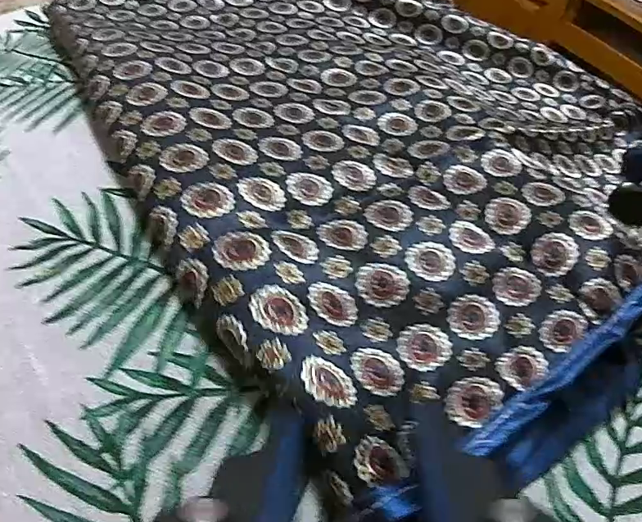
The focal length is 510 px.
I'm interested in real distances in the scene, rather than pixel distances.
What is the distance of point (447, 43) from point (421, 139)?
0.133 m

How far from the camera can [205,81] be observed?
8.41 inches

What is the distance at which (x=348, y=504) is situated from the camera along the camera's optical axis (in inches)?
4.35

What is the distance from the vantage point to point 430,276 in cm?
15.3

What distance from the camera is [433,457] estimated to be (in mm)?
93

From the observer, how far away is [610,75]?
3.500 feet

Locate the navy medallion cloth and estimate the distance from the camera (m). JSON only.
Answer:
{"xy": [370, 201], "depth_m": 0.175}

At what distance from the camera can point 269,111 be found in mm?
204

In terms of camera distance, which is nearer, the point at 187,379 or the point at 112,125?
the point at 187,379

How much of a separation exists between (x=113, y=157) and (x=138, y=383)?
0.348 ft

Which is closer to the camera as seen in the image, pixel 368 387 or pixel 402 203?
pixel 368 387

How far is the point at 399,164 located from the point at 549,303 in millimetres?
78

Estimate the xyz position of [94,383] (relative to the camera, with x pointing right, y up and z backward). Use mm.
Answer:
(-62, -32, -126)

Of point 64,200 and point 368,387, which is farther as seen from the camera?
point 64,200

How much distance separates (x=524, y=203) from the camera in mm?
180

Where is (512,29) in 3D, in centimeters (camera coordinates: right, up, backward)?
(52.2, 65.7, -124.2)

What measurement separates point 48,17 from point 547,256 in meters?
0.313

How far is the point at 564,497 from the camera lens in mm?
122
